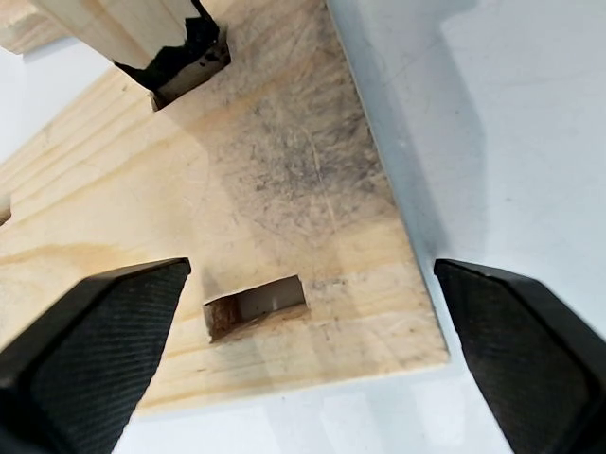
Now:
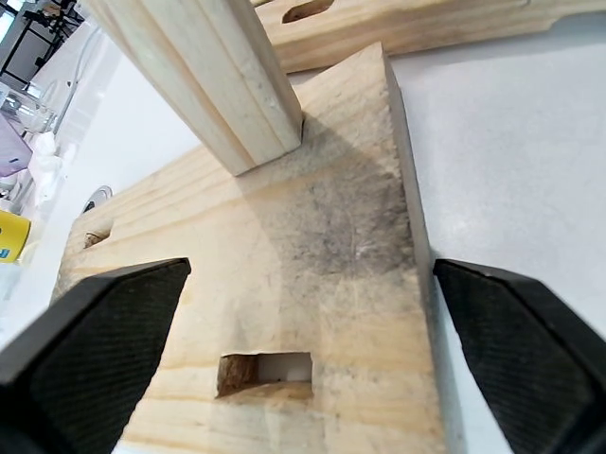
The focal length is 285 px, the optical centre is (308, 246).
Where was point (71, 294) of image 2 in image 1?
on the gripper
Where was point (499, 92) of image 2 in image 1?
out of view
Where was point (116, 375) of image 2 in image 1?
on the gripper
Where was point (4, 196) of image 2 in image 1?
out of view
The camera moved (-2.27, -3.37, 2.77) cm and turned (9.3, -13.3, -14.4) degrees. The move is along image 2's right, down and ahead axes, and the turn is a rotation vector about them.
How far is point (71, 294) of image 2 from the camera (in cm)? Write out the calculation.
Same point in image 1: it moves with the camera, so can't triangulate
Estimated depth ≈ 6.3 cm
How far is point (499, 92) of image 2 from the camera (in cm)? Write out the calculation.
Same point in image 1: out of view, so can't triangulate
Estimated depth ≈ 11.3 cm
